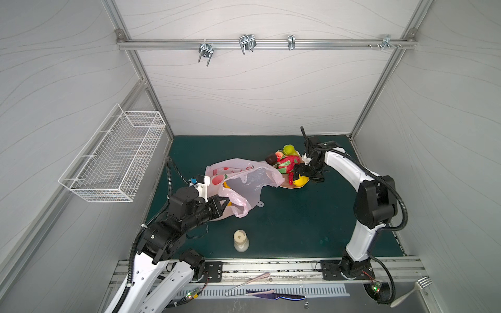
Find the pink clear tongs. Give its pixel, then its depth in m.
(257, 277), 0.733 m
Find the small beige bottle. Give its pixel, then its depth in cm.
(241, 243), 73.7 cm
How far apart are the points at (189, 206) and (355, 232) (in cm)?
51.7
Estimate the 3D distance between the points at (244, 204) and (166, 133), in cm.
82.1
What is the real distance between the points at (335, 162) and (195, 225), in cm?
47.6
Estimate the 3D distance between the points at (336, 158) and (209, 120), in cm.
80.6
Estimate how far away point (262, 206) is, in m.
0.88
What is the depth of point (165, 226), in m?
0.47
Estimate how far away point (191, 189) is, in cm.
51.7
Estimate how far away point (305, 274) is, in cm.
74.9
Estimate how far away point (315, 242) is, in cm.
83.1
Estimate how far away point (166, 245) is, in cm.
43.5
